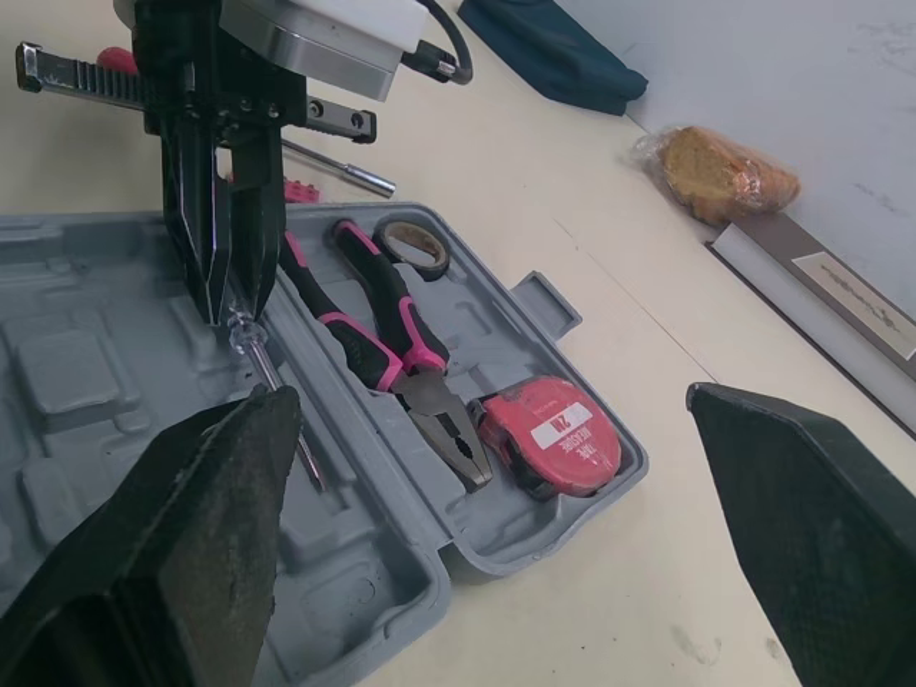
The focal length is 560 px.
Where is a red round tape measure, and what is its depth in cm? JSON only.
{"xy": [551, 435], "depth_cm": 24.4}
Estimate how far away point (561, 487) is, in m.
0.231
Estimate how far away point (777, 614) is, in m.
0.073
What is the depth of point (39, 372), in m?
0.172
